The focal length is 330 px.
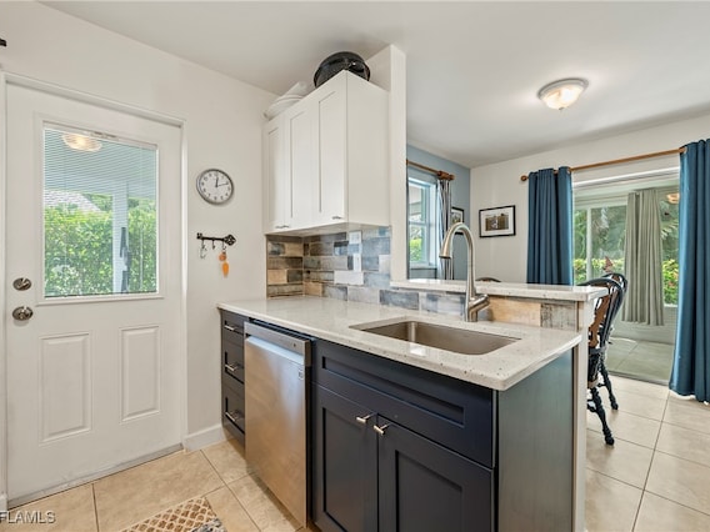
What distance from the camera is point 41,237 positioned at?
69.2 inches

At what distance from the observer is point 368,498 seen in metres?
1.11

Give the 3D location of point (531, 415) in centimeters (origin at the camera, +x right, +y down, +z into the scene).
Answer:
(53, 44, 95)

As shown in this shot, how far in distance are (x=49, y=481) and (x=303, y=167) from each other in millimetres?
2162

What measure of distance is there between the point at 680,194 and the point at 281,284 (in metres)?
3.50

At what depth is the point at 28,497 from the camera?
170 cm

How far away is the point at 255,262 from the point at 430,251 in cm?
219

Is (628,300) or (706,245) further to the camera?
(628,300)

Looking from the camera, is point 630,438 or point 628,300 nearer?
point 630,438

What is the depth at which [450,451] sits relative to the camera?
2.89ft

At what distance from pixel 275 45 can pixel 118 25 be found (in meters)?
0.82

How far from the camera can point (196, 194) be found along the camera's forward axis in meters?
2.15

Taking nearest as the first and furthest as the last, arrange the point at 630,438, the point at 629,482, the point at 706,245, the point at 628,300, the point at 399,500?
the point at 399,500 < the point at 629,482 < the point at 630,438 < the point at 706,245 < the point at 628,300

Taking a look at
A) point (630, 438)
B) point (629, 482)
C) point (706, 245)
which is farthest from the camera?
point (706, 245)

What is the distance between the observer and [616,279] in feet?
8.18

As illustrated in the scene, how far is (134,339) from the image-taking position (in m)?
2.01

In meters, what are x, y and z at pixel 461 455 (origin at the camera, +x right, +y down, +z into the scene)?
(0.28, 0.50, 0.85)

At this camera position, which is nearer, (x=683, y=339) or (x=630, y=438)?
(x=630, y=438)

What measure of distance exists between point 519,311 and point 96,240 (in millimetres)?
2254

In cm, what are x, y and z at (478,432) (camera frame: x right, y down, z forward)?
(31, 42, 82)

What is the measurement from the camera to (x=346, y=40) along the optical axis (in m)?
1.92

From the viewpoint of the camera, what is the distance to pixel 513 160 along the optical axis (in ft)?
13.1

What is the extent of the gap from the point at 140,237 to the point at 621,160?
411cm
